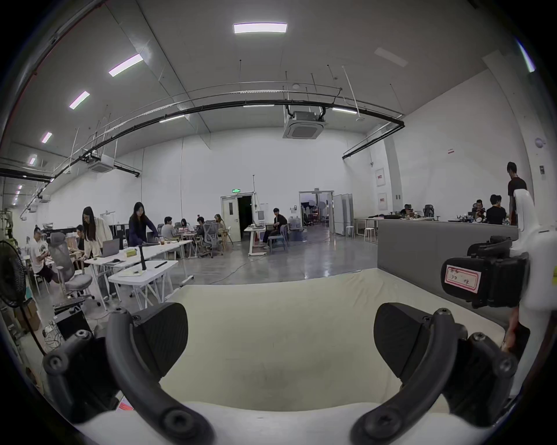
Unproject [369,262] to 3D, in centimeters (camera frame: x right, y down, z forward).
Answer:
(193.5, 85.1, 312.1)

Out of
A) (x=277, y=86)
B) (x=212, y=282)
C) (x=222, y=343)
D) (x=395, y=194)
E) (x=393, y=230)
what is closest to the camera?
(x=222, y=343)

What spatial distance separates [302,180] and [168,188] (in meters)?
6.38

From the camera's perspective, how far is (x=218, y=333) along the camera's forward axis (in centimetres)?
74.4

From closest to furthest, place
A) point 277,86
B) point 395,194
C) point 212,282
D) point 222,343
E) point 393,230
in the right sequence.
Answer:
point 222,343 → point 393,230 → point 212,282 → point 277,86 → point 395,194

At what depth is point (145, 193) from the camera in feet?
21.16

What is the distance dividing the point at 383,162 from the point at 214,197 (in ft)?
26.79

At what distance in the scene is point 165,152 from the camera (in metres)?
6.49

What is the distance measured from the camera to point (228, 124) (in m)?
6.32

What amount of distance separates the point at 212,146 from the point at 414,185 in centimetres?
944.3

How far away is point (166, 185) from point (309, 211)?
718.0 centimetres

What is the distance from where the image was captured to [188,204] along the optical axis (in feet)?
22.24

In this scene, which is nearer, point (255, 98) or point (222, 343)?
point (222, 343)

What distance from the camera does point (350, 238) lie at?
6139 millimetres

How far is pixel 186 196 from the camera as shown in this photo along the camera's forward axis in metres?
6.75

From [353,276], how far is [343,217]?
5.64 meters

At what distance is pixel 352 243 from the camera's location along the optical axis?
5208mm

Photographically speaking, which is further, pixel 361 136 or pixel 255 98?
pixel 361 136

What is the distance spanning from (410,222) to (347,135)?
8.28 metres

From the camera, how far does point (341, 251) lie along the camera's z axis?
439.3 cm

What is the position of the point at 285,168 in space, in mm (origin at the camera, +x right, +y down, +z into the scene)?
(291, -2471, 7207)

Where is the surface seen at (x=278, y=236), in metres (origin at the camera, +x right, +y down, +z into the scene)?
(-0.015, 0.404, 4.820)

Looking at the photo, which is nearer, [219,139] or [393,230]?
[393,230]
